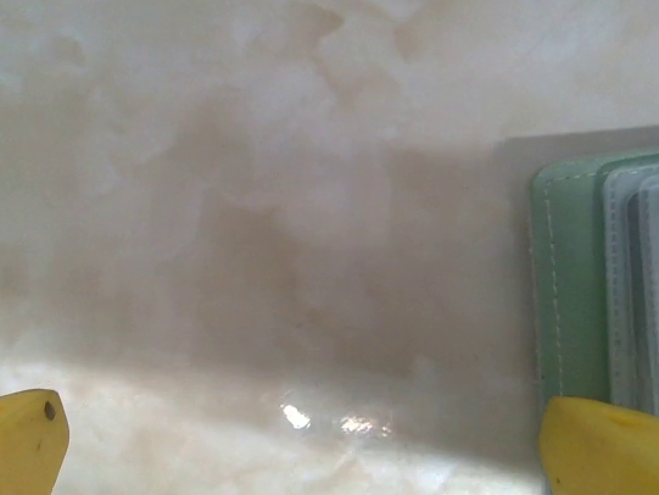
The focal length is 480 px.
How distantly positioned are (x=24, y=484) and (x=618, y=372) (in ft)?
0.390

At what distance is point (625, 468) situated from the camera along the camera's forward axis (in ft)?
0.245

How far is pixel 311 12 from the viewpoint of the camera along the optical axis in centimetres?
11.1

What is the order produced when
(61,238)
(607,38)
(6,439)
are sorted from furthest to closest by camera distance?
(61,238) → (607,38) → (6,439)

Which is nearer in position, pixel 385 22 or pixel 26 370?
pixel 385 22

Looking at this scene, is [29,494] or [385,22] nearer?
[29,494]

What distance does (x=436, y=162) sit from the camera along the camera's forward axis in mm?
109

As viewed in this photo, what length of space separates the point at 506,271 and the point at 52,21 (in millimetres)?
132

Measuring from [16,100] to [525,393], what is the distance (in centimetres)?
15.1

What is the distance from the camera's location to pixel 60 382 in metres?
0.133

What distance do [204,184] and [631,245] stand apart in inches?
3.84

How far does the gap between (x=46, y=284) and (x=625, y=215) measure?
14.6 cm

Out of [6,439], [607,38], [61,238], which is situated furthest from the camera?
[61,238]

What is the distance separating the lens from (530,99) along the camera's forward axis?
0.105 metres

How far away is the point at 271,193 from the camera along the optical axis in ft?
0.383

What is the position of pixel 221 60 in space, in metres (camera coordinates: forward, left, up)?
(0.115, 0.027, 0.046)

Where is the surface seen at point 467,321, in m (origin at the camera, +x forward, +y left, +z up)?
(0.112, -0.031, -0.017)

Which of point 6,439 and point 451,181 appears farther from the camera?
point 451,181

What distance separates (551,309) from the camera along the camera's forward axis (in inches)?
4.27

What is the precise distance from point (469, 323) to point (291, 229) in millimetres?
47

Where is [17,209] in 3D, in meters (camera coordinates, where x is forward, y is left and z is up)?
(0.130, 0.089, 0.011)

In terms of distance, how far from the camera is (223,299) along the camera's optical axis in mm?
122

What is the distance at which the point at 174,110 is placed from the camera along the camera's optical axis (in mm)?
119
